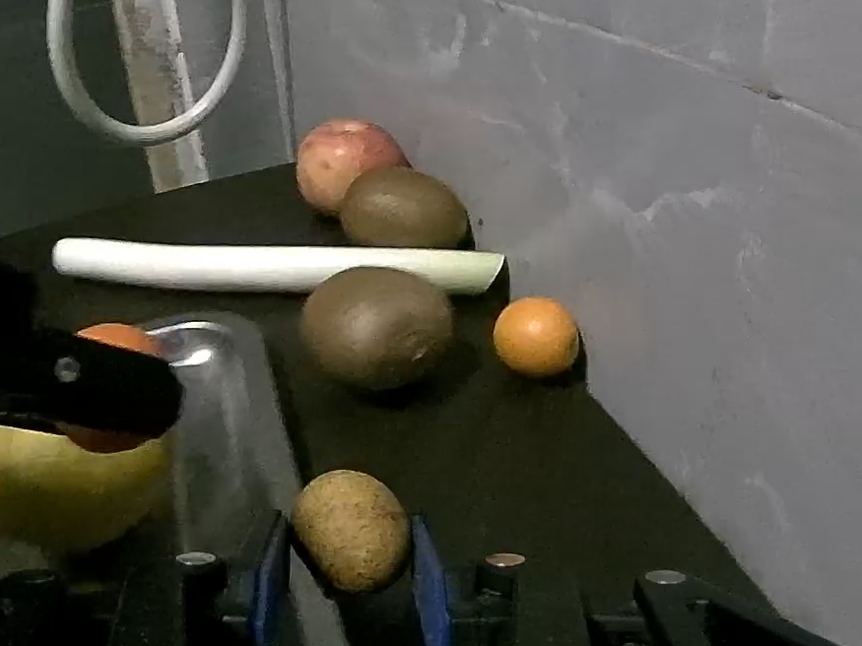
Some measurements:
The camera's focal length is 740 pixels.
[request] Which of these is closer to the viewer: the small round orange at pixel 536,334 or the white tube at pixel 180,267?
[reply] The small round orange, it seems.
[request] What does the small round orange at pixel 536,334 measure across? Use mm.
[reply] I'd put it at 34 millimetres.
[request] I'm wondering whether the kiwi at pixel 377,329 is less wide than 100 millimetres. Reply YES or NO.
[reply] YES
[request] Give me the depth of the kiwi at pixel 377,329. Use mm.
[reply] Its depth is about 278 millimetres.
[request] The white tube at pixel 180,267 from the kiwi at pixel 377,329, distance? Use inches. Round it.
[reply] They're about 5 inches apart.
